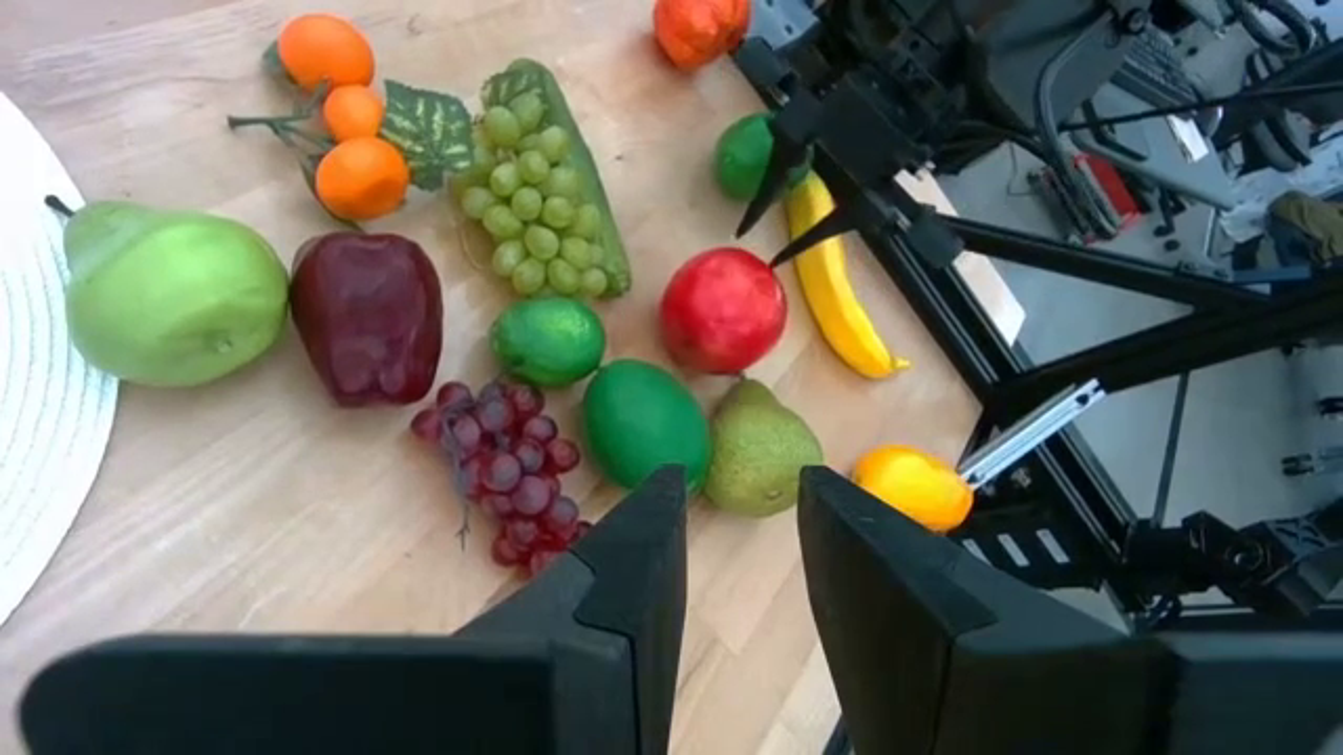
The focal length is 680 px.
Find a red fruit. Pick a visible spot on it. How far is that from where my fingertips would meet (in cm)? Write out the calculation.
Where the fingertips would meet: pixel (739, 502), depth ≈ 11.0 cm
Red fruit: pixel (725, 305), depth ≈ 40.4 cm
Ahead = object depth − fingertip depth = 40.4 − 11.0 = 29.4 cm
Right of the fingertips ≈ 1.8 cm
Down from the fingertips ≈ -6.6 cm
Straight-line distance = √(ahead² + right² + down²) = √(29.4² + 1.8² + (-6.6)²) = 30.2 cm
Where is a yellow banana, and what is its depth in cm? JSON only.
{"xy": [823, 275], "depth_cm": 54.0}
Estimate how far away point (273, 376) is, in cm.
31.9
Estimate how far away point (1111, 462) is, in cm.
260.9
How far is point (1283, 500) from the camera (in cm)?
352.1
